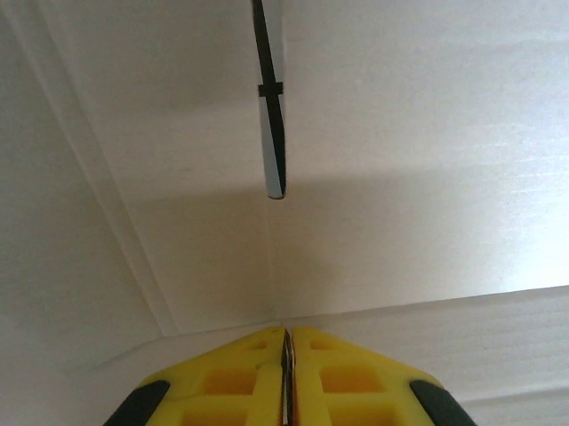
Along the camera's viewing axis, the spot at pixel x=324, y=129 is 8.4 cm out.
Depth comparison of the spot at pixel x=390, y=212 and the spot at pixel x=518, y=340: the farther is the spot at pixel x=518, y=340.
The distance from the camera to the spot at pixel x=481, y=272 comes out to 10.9 cm.
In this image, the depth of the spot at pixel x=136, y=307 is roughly 10.3 cm.
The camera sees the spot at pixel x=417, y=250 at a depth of 10.3 cm.
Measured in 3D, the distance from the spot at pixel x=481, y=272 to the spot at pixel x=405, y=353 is 3.6 cm.
